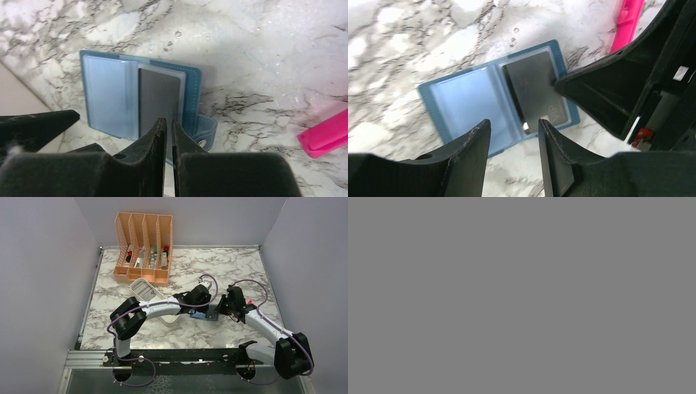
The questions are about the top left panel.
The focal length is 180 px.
Q: How far must I push the gripper forward so the fingertips line up with the dark grey credit card near column 159, row 98?
A: 1.2 inches
Q: Say whether the arm needs to shift left or right to align with the dark grey credit card near column 159, row 98.
A: left
